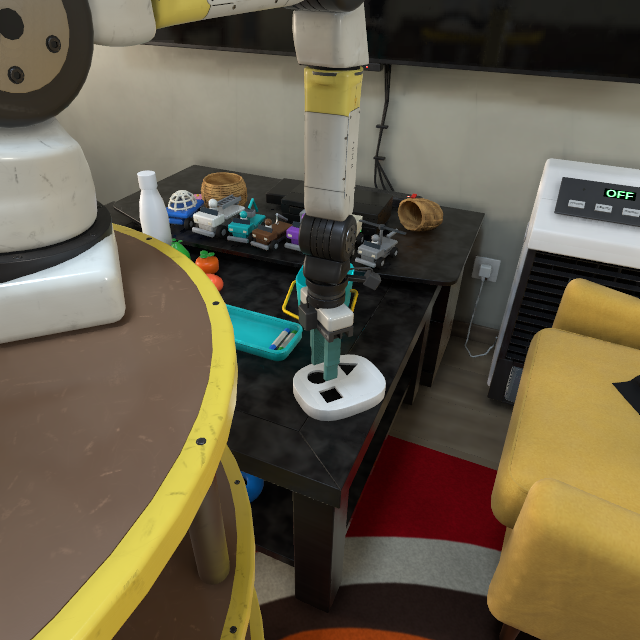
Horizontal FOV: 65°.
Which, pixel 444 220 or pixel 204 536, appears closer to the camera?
pixel 204 536

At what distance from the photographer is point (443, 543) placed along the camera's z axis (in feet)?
3.925

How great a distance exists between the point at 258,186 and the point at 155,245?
134.5cm

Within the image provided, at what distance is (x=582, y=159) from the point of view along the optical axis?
1430 mm

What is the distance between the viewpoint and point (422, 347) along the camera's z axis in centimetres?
146.1

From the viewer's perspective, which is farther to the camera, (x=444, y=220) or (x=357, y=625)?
(x=444, y=220)

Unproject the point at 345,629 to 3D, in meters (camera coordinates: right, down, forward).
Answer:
(0.053, 0.642, 1.035)

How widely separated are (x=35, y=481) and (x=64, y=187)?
197 mm

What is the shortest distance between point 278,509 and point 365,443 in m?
0.362

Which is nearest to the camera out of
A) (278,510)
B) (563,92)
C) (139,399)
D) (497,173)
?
(139,399)

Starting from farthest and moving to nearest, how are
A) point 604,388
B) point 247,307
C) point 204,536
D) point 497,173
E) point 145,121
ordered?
1. point 145,121
2. point 497,173
3. point 247,307
4. point 604,388
5. point 204,536

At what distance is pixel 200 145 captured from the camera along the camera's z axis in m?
1.922

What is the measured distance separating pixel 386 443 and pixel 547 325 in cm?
55.5

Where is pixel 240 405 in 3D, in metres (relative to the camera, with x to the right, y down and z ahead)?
(-0.150, 0.161, 0.942)

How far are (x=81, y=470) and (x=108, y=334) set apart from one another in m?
0.124

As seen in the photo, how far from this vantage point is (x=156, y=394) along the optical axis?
312mm

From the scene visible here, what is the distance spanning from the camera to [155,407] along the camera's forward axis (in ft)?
0.994

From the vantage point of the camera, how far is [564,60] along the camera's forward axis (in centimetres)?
124.9

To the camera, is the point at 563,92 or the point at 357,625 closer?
the point at 357,625

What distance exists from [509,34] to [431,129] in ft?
1.123

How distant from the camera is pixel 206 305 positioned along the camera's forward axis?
399 mm

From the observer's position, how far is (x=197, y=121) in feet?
6.143

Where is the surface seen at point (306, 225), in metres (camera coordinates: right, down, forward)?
(-0.020, -0.141, 0.748)
